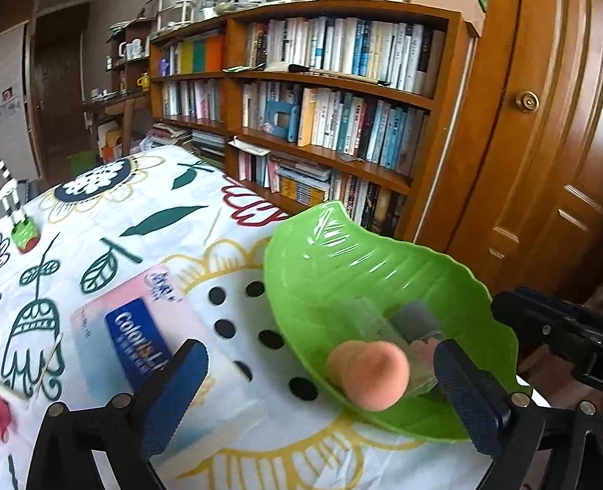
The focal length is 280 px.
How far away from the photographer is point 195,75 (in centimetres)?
106.8

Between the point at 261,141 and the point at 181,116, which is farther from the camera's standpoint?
the point at 181,116

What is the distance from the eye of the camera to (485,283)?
88.6 centimetres

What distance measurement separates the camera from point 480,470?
11.6 cm

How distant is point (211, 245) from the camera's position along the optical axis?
27.8cm

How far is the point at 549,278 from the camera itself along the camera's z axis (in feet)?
2.279

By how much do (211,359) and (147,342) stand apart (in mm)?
40

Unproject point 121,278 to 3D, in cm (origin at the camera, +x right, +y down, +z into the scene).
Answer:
(-17.8, 2.9, 22.9)

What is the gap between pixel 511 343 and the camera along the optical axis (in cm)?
16.1

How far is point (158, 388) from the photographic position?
2.84 inches

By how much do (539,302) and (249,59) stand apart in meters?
1.173

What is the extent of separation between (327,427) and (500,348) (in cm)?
14.8

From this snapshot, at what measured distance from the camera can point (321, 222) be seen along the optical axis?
0.850 feet

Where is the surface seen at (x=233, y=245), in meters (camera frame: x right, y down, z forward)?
(-0.070, 0.001, 0.280)

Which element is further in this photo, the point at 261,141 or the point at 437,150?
the point at 261,141

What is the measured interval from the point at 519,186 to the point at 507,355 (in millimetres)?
780

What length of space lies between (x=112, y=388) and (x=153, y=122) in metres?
1.847

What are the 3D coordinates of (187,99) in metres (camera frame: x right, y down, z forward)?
(-0.638, -0.803, 1.276)

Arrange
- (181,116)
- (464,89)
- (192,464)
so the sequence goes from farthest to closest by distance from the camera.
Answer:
(181,116) → (464,89) → (192,464)

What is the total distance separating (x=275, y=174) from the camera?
1.119m

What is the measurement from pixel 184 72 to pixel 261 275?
4.946ft

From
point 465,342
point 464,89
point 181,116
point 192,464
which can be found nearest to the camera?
point 192,464

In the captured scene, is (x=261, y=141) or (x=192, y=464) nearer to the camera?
(x=192, y=464)
